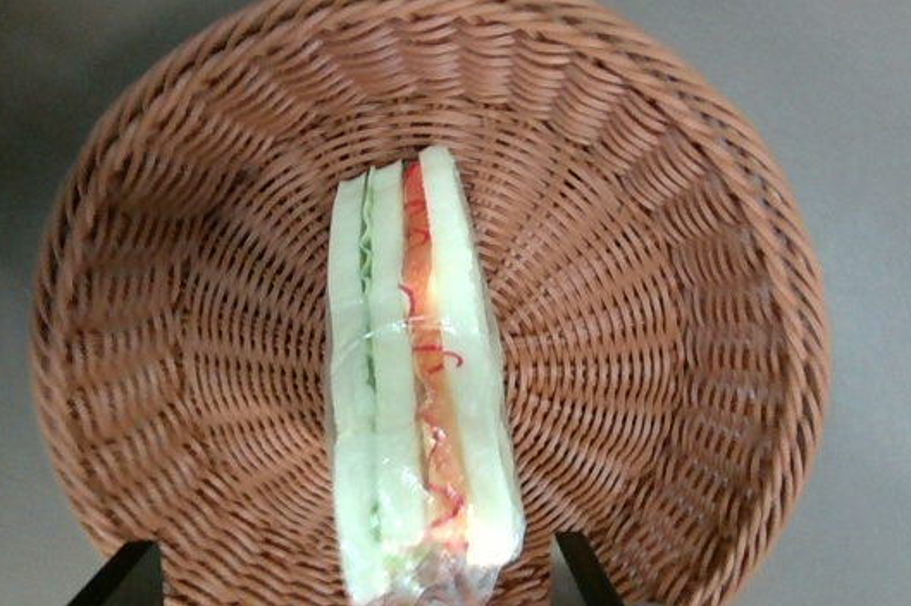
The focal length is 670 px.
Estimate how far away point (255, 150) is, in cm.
26.2
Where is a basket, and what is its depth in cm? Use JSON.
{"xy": [210, 234], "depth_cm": 27.3}
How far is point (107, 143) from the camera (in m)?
0.23
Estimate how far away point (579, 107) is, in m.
0.24
